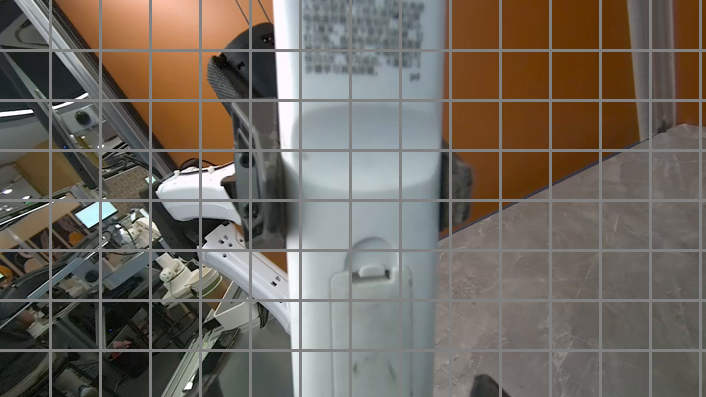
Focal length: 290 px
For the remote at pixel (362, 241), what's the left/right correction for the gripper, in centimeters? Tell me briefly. Close to 0.5 centimetres right.
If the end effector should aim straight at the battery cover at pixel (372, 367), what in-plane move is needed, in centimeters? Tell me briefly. Shift it 0.8 centimetres right and 1.1 centimetres up.
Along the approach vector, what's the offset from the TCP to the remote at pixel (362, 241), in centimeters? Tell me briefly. 1.1 centimetres in the pointing direction.
